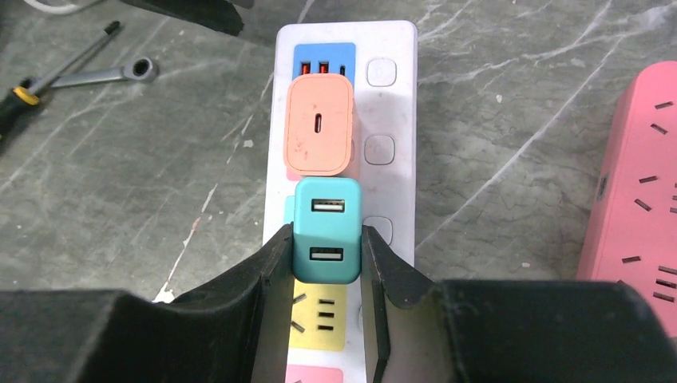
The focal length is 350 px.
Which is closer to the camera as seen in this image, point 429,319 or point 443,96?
point 429,319

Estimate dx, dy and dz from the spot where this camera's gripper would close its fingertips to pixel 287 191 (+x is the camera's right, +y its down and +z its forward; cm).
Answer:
(-2.5, -1.8, 3.5)

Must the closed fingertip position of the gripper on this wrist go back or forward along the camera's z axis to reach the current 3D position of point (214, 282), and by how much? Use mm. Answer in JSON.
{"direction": "back", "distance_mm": 64}

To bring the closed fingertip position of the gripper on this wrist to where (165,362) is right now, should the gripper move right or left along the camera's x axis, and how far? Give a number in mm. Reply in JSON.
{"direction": "left", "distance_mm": 16}

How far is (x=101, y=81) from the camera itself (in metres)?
0.299

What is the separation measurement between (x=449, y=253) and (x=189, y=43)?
267 millimetres

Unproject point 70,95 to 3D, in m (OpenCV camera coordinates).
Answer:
(-0.244, -0.084, 0.305)

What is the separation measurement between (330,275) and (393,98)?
0.099 m

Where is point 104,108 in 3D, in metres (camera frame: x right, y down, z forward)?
(-0.205, -0.069, 0.293)

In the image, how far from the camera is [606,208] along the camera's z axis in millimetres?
176

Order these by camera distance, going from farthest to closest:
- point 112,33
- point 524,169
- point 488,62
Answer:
1. point 112,33
2. point 488,62
3. point 524,169

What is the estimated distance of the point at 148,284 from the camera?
248 millimetres

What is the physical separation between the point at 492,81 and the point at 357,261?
17.2 cm

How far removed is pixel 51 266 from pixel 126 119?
13.0cm

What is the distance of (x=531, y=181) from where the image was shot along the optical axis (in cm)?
21.3

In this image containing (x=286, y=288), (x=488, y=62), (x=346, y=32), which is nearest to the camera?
(x=286, y=288)

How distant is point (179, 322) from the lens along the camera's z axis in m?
0.044

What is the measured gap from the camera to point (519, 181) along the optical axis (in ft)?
0.702

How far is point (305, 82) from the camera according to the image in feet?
0.465

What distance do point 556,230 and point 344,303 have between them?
5.29 inches

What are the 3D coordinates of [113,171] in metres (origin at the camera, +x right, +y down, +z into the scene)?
(-0.186, -0.015, 0.277)

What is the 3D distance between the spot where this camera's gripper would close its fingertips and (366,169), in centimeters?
4.2

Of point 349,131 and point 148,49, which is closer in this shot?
point 349,131

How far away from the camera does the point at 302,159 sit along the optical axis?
0.442 ft

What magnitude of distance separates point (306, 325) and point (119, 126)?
9.38 inches

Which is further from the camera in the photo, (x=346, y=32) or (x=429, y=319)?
(x=346, y=32)

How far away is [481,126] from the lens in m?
0.227
